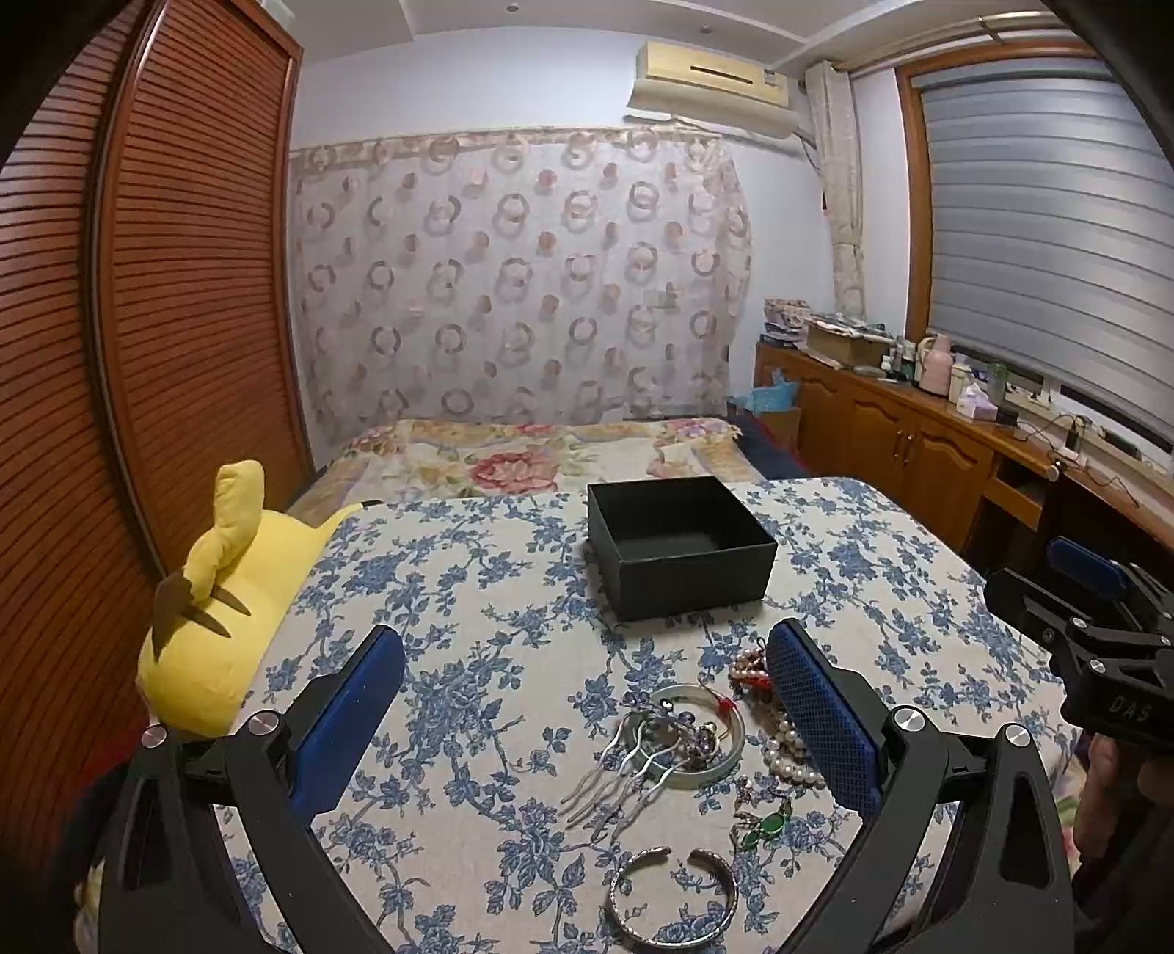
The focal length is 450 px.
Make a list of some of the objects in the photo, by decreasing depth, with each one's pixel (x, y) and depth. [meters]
1. cardboard box: [783, 426]; 1.937 m
2. cardboard box: [851, 351]; 1.577 m
3. wooden cabinet: [877, 434]; 1.462 m
4. pink thermos: [937, 359]; 1.298 m
5. wooden cabinet: [946, 471]; 1.134 m
6. black box: [665, 547]; 0.425 m
7. jade bangle: [695, 693]; 0.269 m
8. pearl bracelet: [784, 752]; 0.222 m
9. green pendant necklace: [751, 830]; 0.180 m

